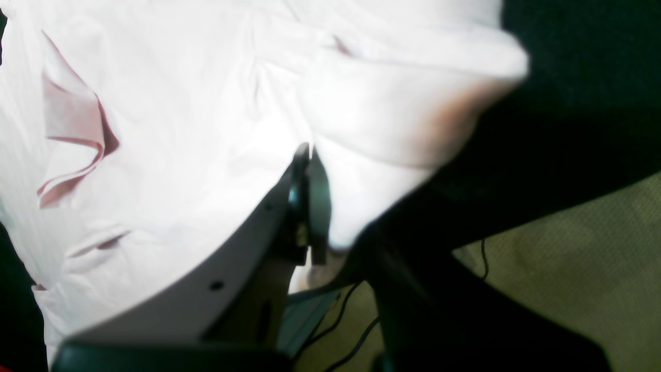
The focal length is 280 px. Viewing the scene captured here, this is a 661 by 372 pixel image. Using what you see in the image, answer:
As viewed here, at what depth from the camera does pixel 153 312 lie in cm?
4.9

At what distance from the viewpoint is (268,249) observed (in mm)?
66

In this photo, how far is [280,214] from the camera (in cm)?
7.9

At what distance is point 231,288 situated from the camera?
2.17 inches

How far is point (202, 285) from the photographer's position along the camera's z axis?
56mm

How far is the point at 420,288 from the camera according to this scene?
5.8cm

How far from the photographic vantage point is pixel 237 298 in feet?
0.174

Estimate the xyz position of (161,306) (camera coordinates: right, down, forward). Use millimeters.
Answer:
(-31, 22, 51)

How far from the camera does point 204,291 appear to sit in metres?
0.054

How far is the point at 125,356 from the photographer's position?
0.037 metres
